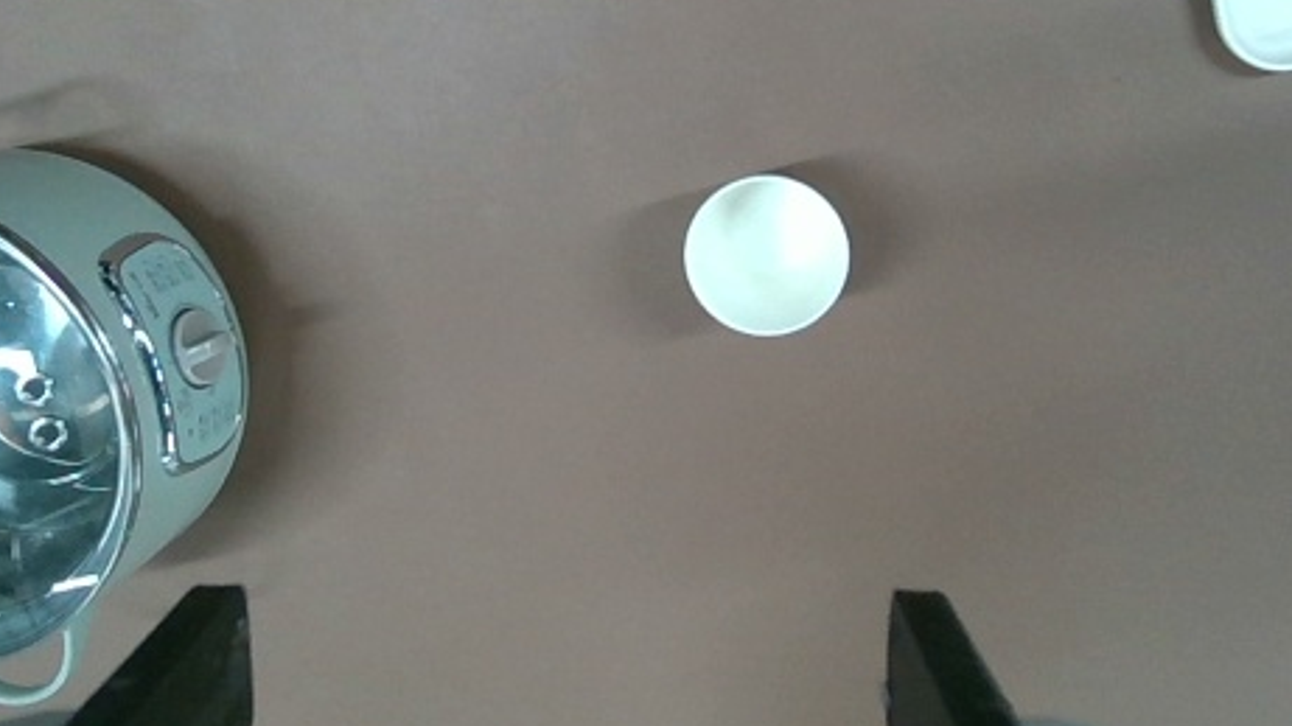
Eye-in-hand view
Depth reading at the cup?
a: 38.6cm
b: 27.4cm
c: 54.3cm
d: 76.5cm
c

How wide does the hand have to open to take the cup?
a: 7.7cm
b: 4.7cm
a

